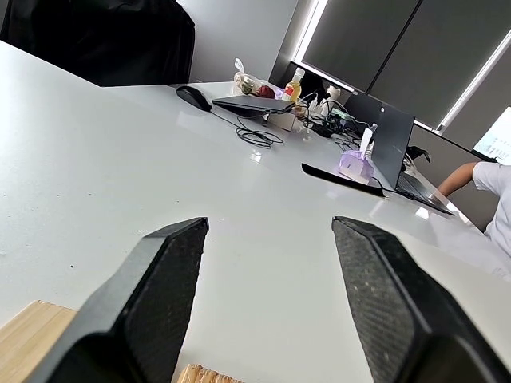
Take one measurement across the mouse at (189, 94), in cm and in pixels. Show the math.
Real size ≈ 10.3 cm
Edge pixels: (178, 87), (211, 107)
Size in pixels = √((211 − 178)² + (107 − 87)²) = 39 px
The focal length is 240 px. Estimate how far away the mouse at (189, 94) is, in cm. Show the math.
Depth = focal length × real size ÷ size in pixels = 240 × 10.3 ÷ 39 = 63.4 cm
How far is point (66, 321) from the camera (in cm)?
15.0
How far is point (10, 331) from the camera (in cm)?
13.4
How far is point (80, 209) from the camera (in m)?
0.244
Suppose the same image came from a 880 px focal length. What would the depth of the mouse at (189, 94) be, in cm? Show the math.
Depth = focal length × real size ÷ size in pixels = 880 × 10.3 ÷ 39 = 232.4 cm
